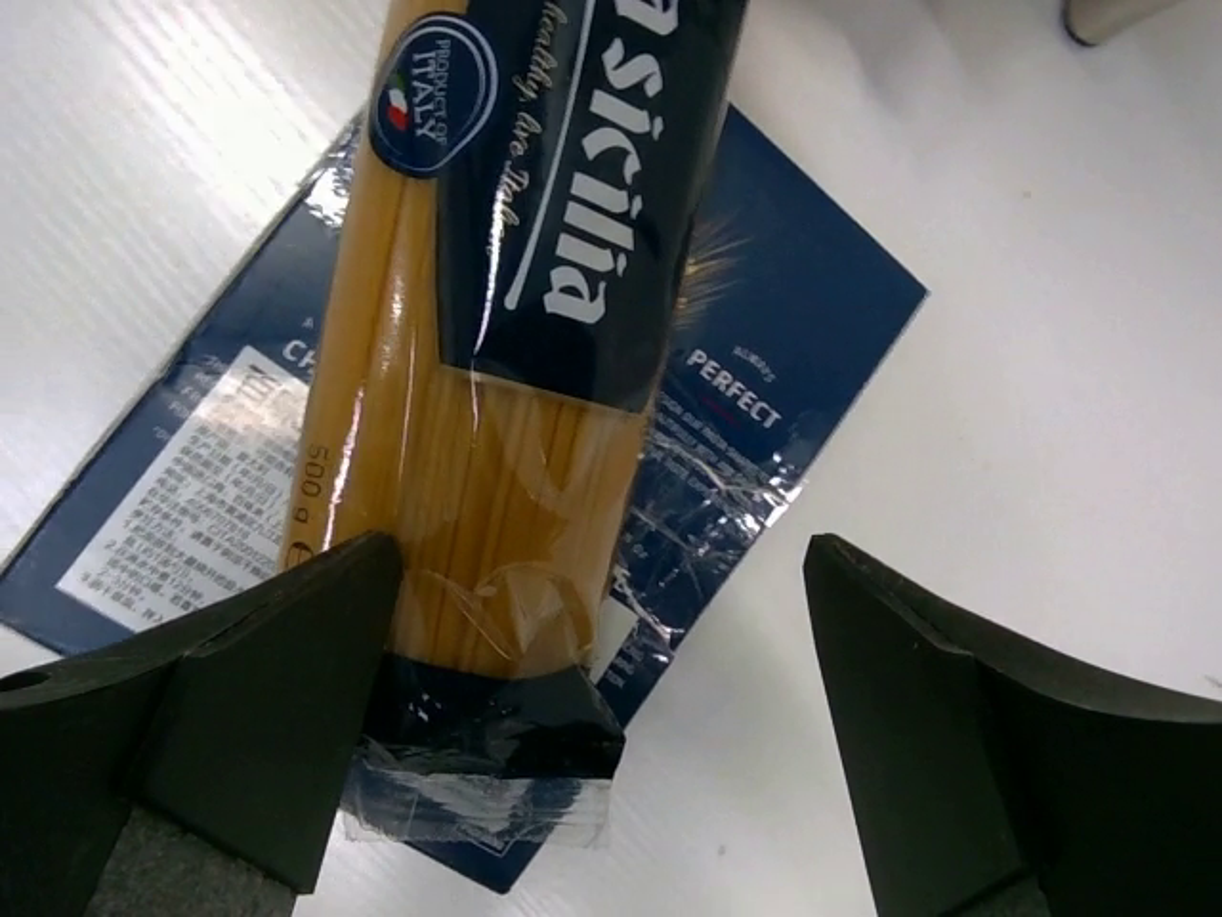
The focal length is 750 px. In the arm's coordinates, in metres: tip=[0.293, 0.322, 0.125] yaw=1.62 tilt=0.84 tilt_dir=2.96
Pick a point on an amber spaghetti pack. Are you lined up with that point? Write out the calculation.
Amber spaghetti pack: at (510, 365)
Going straight down, the gripper lands at: (588, 540)
Gap right in the image: about -0.016 m
Gap up in the image: about 0.036 m
Image right, in the arm's axes = (cos(yaw), sin(yaw)) = (cos(1.62), sin(1.62)) = (-0.049, 0.999)
Image up, in the arm's axes = (-sin(yaw), cos(yaw)) = (-0.999, -0.049)
Move = gap right * image right + gap up * image up = -0.016 * (-0.049, 0.999) + 0.036 * (-0.999, -0.049) = (-0.035, -0.018) m
Goal = tip + move = (0.293, 0.322) + (-0.035, -0.018) = (0.258, 0.304) m
Distance to move = sqrt((-0.035)^2 + (-0.018)^2) = 0.039 m
Lined up (within 0.02 m)? 0.039 >= 0.02, so no
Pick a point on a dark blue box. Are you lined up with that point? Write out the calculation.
Dark blue box: at (774, 373)
Going straight down, the gripper lands at: (588, 540)
Gap right in the image: about 0.055 m
Gap up in the image: about 0.037 m
Image right, in the arm's axes = (cos(yaw), sin(yaw)) = (cos(1.62), sin(1.62)) = (-0.049, 0.999)
Image up, in the arm's axes = (-sin(yaw), cos(yaw)) = (-0.999, -0.049)
Move = gap right * image right + gap up * image up = 0.055 * (-0.049, 0.999) + 0.037 * (-0.999, -0.049) = (-0.040, 0.053) m
Goal = tip + move = (0.293, 0.322) + (-0.040, 0.053) = (0.253, 0.375) m
Distance to move = sqrt((-0.040)^2 + 0.053^2) = 0.066 m
Lined up (within 0.02 m)? 0.066 >= 0.02, so no
